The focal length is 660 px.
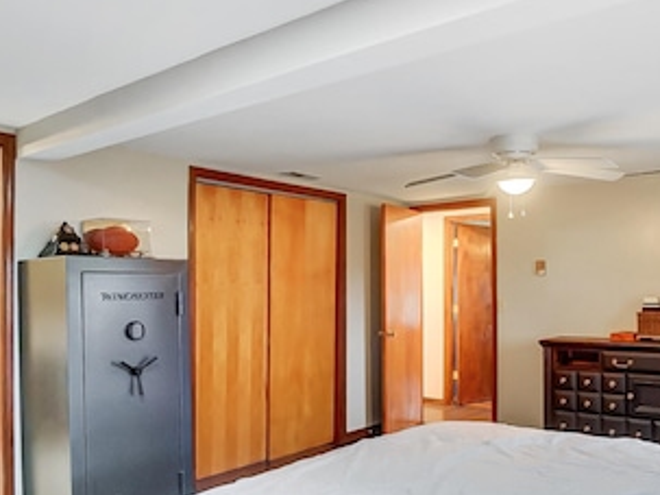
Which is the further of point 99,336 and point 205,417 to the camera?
point 205,417

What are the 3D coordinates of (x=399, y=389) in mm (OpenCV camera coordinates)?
(625, 1274, 5775)

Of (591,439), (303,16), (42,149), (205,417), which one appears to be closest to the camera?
(303,16)

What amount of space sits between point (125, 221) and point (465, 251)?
4899 millimetres

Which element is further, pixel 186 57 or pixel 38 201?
pixel 38 201

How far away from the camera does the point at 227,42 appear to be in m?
2.38

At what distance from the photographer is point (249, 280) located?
4.80m

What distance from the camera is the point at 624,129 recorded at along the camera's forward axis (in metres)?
3.60

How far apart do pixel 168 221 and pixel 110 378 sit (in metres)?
1.26

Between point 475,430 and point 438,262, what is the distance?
4804mm

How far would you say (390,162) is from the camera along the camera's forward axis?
450 centimetres

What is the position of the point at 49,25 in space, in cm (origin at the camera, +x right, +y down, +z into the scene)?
(-91, -70, 226)

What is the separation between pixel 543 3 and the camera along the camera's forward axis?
5.70 feet

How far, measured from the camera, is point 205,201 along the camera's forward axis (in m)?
4.57

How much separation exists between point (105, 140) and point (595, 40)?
2.13 m

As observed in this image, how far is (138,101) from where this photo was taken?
288cm

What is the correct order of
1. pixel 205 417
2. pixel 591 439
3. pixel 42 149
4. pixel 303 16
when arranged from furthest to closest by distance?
pixel 205 417 > pixel 42 149 > pixel 591 439 > pixel 303 16

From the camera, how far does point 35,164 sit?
3.67m

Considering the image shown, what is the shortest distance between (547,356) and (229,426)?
2365 millimetres

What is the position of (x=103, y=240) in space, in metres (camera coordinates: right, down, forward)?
(-1.20, -0.02, 3.57)

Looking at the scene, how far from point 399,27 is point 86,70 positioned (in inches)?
53.3

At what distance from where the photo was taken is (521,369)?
5.41 m

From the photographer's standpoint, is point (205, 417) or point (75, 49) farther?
point (205, 417)
